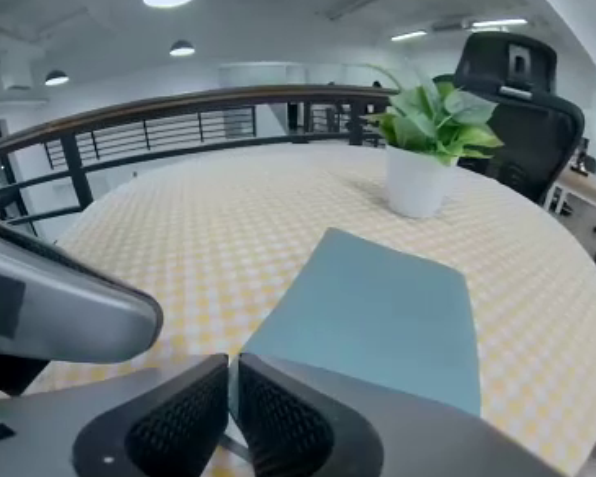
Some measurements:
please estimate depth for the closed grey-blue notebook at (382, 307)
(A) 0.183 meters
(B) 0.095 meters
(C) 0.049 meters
(A)

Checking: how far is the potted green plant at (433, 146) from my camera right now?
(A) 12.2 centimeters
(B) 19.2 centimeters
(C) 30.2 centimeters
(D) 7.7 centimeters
(C)

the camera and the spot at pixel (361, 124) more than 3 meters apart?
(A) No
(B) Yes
(A)

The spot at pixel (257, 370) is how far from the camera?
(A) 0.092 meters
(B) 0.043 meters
(A)

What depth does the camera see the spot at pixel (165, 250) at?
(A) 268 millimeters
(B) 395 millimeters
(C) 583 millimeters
(A)

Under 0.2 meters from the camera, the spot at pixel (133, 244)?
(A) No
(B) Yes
(A)

